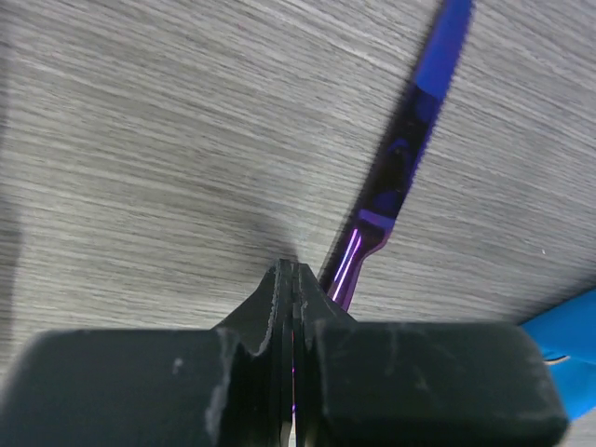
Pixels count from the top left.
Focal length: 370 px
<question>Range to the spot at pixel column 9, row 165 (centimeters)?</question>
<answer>From the viewpoint of this photo, the spot at pixel column 9, row 165 is 11.4 centimeters away.</answer>
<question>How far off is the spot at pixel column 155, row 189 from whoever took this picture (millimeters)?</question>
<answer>The z-distance from the camera to the spot at pixel column 155, row 189 is 129 millimeters.</answer>
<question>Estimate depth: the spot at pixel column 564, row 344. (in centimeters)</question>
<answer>Measured from the camera, the spot at pixel column 564, row 344 is 19.1 centimeters away.</answer>
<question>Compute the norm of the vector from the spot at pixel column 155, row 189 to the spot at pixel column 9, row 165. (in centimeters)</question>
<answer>The spot at pixel column 155, row 189 and the spot at pixel column 9, row 165 are 4.3 centimeters apart.</answer>
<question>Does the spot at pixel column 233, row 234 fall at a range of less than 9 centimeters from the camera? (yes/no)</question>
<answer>No.</answer>
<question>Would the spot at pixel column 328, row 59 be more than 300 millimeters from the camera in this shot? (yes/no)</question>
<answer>No.</answer>
